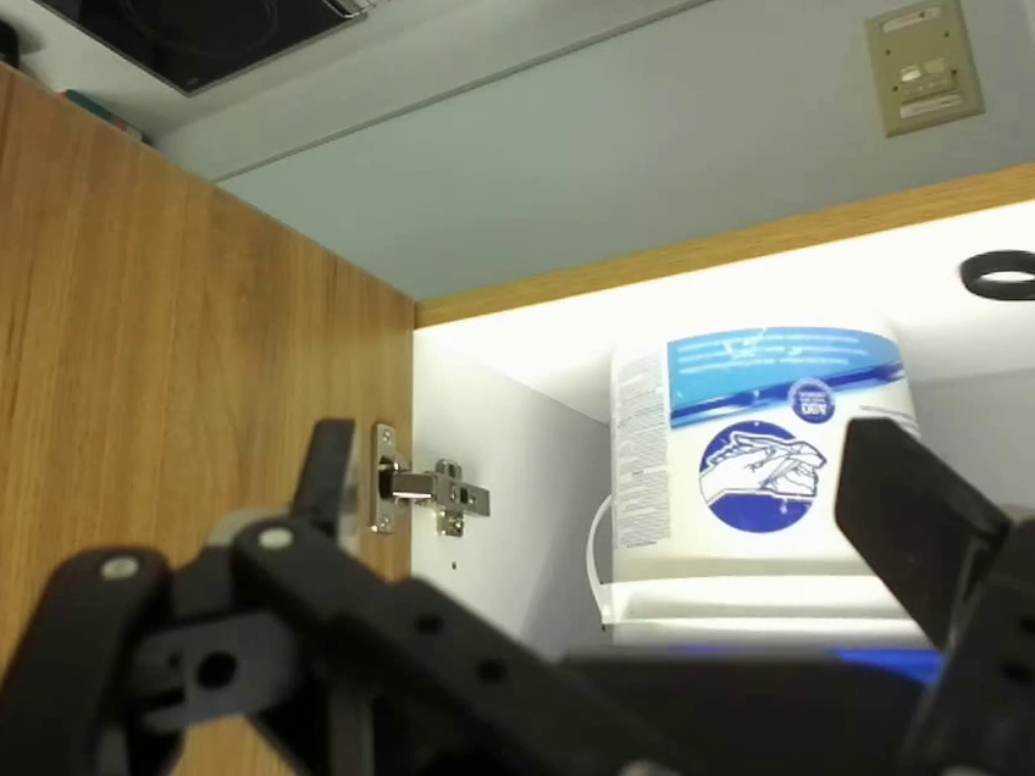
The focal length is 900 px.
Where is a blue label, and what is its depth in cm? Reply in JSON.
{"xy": [763, 466], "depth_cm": 45.4}
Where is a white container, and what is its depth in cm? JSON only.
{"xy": [741, 395], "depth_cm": 46.8}
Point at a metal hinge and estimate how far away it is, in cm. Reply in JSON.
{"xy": [438, 487], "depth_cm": 48.9}
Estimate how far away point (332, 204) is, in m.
1.09
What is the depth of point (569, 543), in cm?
64.4
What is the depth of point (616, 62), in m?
0.92
